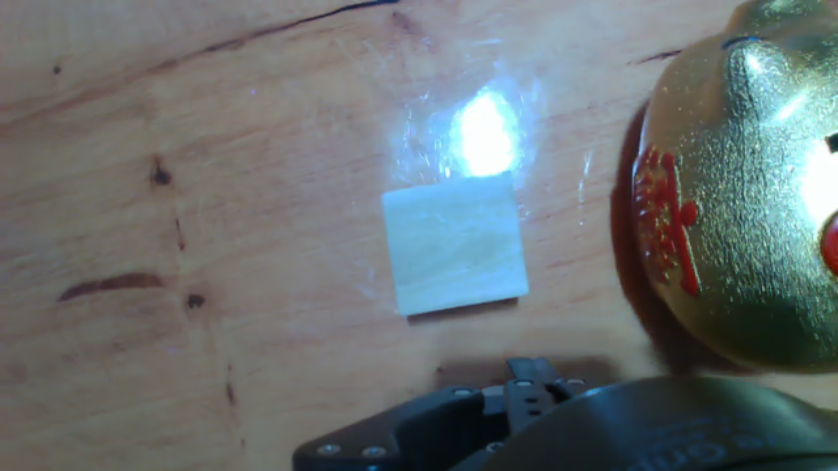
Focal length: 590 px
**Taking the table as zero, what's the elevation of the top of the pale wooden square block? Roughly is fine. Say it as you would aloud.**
Fifty-nine millimetres

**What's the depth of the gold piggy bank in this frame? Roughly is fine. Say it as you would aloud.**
Two hundred eighteen millimetres

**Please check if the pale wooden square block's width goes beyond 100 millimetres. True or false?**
False

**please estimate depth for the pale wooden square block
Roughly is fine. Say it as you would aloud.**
Two hundred sixty-eight millimetres

